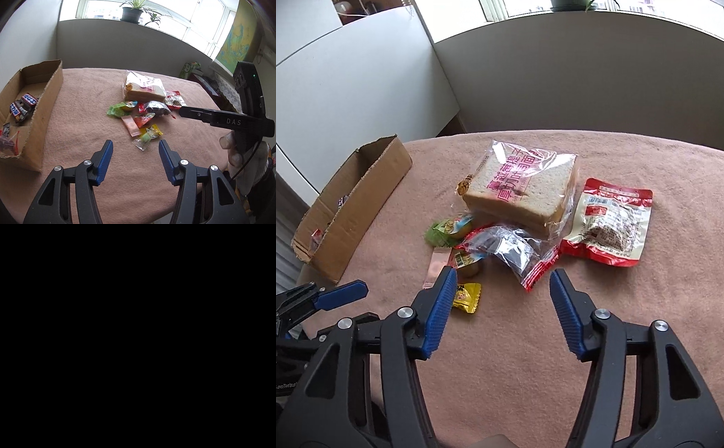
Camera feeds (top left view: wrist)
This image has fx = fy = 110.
Where along the depth axis is the crinkly candy @ column 144, row 140, counting from the camera?
19.1 centimetres.
Where along the depth axis is pixel column 197, row 44, counting from the camera?
145.7 centimetres.
Where along the depth axis is pixel column 79, row 71, counting from the camera?
29.0 centimetres.
